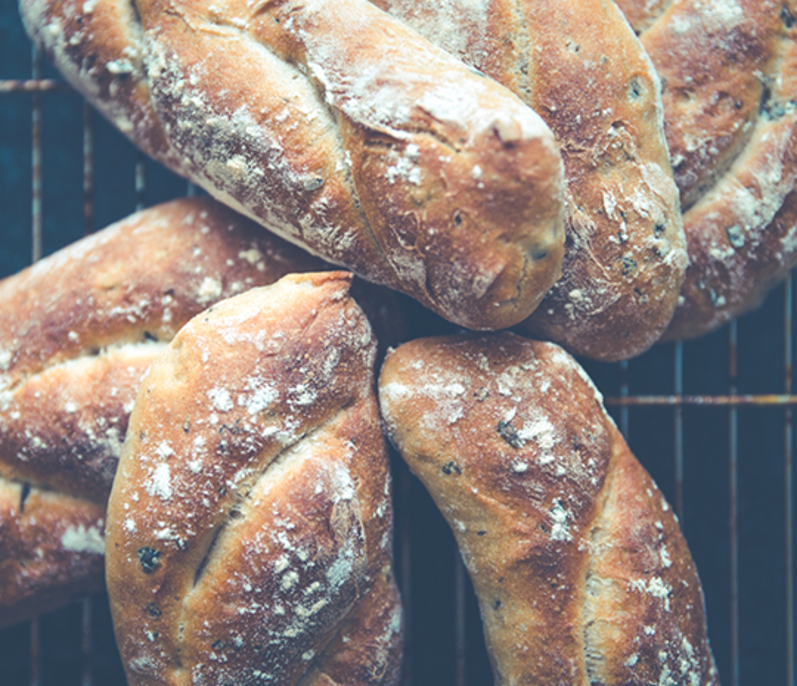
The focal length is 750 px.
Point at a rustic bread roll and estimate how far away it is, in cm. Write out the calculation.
Position in the image: (548, 514)
Edges: (430, 340), (672, 685)
Apparent size = sqrt((672 - 430)^2 + (685 - 340)^2) = 421 px
True size: about 16.5 cm
Distance from the camera = focal length * true size / apparent size = 750 * 16.5 / 421 = 29.4 cm
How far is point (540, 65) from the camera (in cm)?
28.8
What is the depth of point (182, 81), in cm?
28.5
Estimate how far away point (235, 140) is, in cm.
28.1
